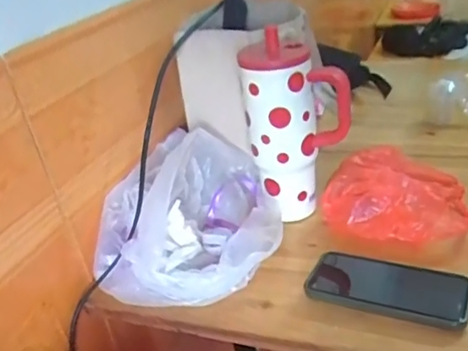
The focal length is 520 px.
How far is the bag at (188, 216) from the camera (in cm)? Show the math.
Edge pixels: (98, 230), (283, 230)
Actual span ≈ 22.5 cm
Span in the image = 283 - 98 = 185 px
Distance = focal length * actual span / span in the image = 520 * 22.5 / 185 = 63.2 cm
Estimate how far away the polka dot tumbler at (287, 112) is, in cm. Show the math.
Edge pixels: (275, 25), (305, 219)
Actual span ≈ 23.6 cm
Span in the image = sqrt((305 - 275)^2 + (219 - 25)^2) = 196 px
Distance = focal length * actual span / span in the image = 520 * 23.6 / 196 = 62.6 cm
